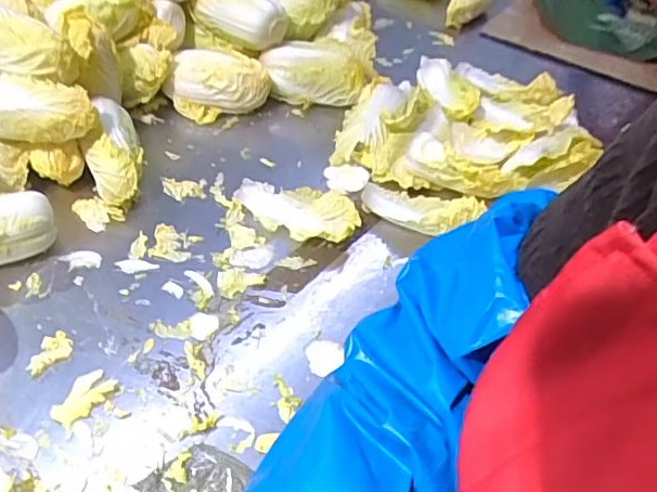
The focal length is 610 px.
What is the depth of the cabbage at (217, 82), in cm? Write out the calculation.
Opposite edges: (163, 87), (271, 87)
True size: about 13.9 cm
Apparent size = 271 - 163 = 108 px
Depth = focal length * true size / apparent size = 610 * 13.9 / 108 = 78.5 cm
